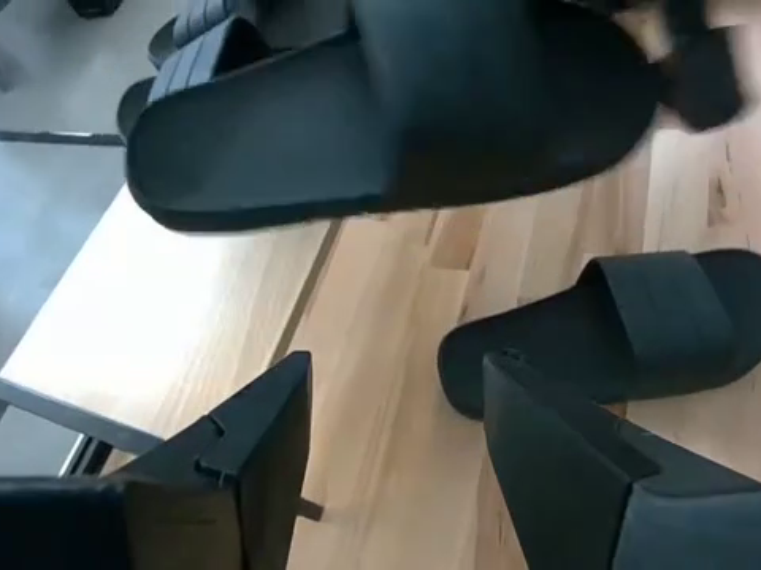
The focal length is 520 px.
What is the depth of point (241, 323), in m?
0.510
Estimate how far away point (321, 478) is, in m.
0.408
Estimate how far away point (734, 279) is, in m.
0.355
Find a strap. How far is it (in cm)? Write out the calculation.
Location: (677, 325)
Edges: (626, 255), (709, 373)
Span in pixels = √((709 - 626)² + (373 - 255)²) = 144 px
Physical span ≈ 9.2 cm
Depth = focal length × physical span / span in pixels = 520 × 9.2 / 144 = 33.2 cm
